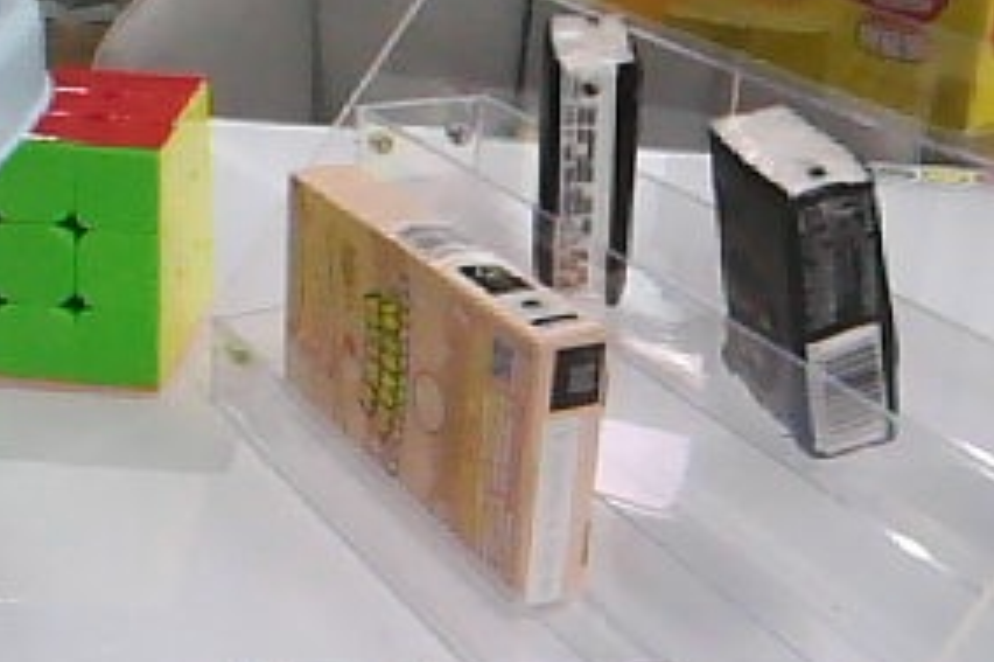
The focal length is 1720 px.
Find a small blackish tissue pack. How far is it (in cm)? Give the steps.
Location: (803, 281)
Edge pixels: (793, 115), (818, 457)
Size in the image = sqrt((818 - 793)**2 + (457 - 115)**2) = 343 px
True size ~ 8.3 cm
Distance from the camera = focal length * true size / size in the image = 1720 * 8.3 / 343 = 41.6 cm
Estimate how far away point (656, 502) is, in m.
0.551
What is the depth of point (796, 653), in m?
0.482
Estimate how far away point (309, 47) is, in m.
1.070
